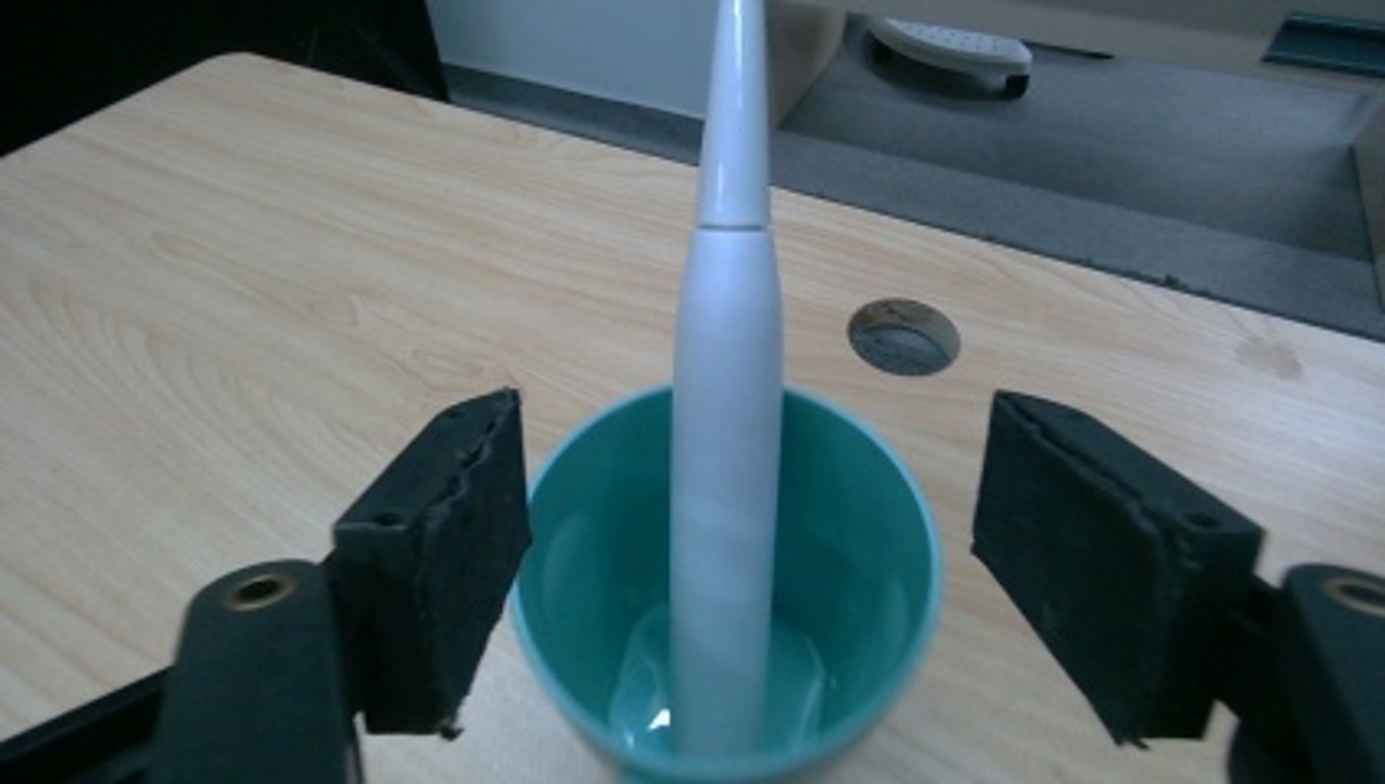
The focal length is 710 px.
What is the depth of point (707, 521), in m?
0.146
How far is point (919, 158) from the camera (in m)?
1.485
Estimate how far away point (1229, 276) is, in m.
1.232
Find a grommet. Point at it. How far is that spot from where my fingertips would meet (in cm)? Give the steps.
Where the fingertips would meet: at (747, 433), depth ≈ 11.2 cm
Grommet: at (903, 334), depth ≈ 32.5 cm
Ahead = object depth - fingertip depth = 32.5 - 11.2 = 21.3 cm
Right of the fingertips ≈ 8.8 cm
Down from the fingertips ≈ -3.2 cm
Total distance = √(ahead² + right² + down²) = √(21.3² + 8.8² + (-3.2)²) = 23.3 cm
